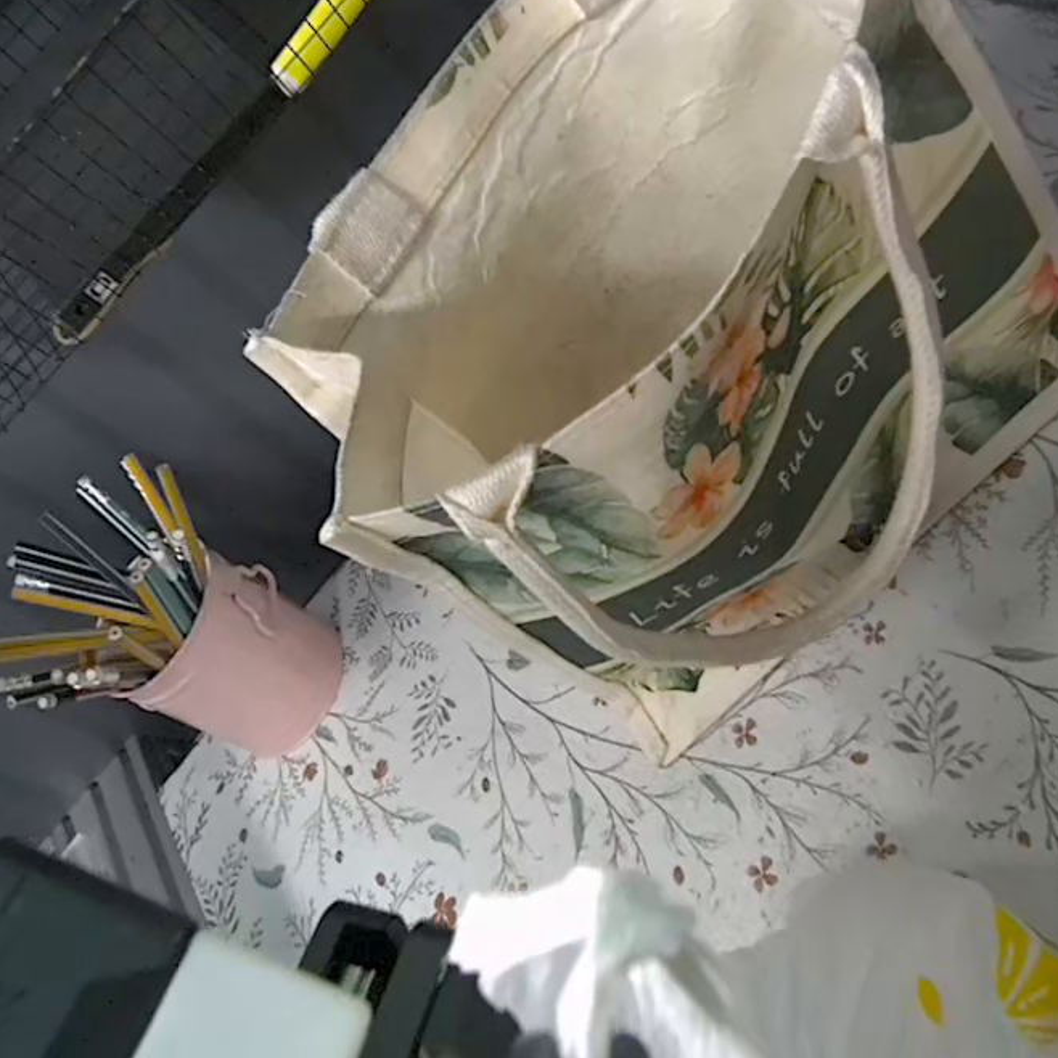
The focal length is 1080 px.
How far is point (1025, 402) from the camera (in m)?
0.51
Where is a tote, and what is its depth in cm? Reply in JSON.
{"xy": [743, 126], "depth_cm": 50.7}
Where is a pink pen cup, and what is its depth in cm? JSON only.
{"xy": [250, 682], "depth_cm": 62.9}
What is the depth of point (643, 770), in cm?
53.6
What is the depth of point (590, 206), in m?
0.51
